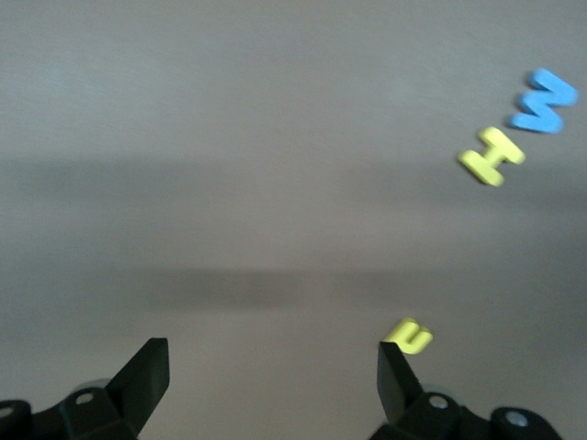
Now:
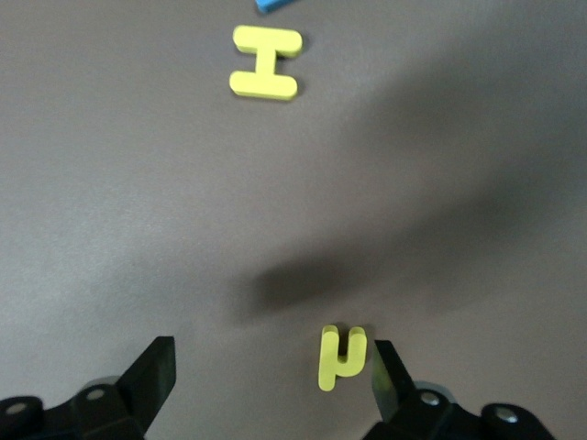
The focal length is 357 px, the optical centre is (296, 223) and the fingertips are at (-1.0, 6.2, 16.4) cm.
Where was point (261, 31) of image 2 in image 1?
[505, 139]
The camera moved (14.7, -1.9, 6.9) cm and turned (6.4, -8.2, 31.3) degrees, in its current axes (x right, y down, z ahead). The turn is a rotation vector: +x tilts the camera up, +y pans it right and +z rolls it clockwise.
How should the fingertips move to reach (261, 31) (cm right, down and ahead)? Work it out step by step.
Same point in image 1: (505, 139)
Lens distortion: small
With the camera's turn undone = (505, 139) rotated by (-6.4, 8.2, -31.3) degrees = (498, 59)
Shift in x = 498 - 261 = 237 px
Pixels from centre = 498 - 296 = 202 px
Depth = (focal length * move right - pixels from centre * move ahead) / shift = (357 * 14.7 - 202 * 6.9) / 237 = (5247.9 - 1393.8) / 237 = 3854.1 / 237 = 16.3 cm
Right of the camera = (x - centre x) * depth / focal length = (261 - 296) * 16.3 / 357 = -1.6 cm
Down from the camera = (y - centre y) * depth / focal length = (31 - 223) * 16.3 / 357 = -8.8 cm
From the fingertips = (right, down, depth) - fingertips = (-1.6, -8.8, 16.3) - (-1.0, 6.2, 16.4) = (-0.6, -15.0, -0.1) cm
Between the fingers? no
